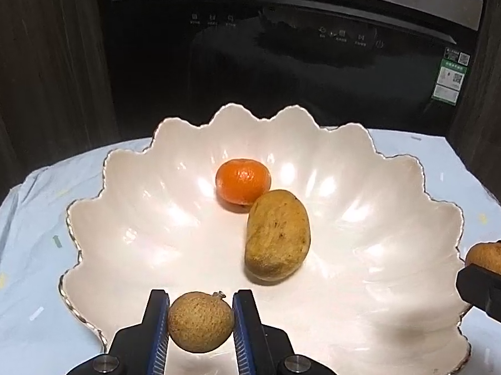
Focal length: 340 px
- In a horizontally flipped copy of this photo, which side would the small round tan-brown fruit at [200, 322] be on compared with the yellow oblong mango, left or right?
= right
- Does moving the white scalloped ceramic bowl at [149, 236] to the image centre require increasing its x-coordinate?
= yes
- If the image were wrongly displayed as its mirror image, which way would one look from the yellow oblong mango to find the small round tan-brown fruit at [200, 322], right or left?
= right
- In a depth map from this camera where larger values mean farther, would the small round tan-brown fruit at [200, 322] have a larger value than the yellow oblong mango?
= no
- If the rule is 'grab the small round tan-brown fruit at [200, 322] unless it is farther from the camera than the yellow oblong mango', should the small round tan-brown fruit at [200, 322] be grabbed?
= yes
- Would turning the camera to the right make the white scalloped ceramic bowl at [149, 236] drift toward the edge of the frame?
= yes
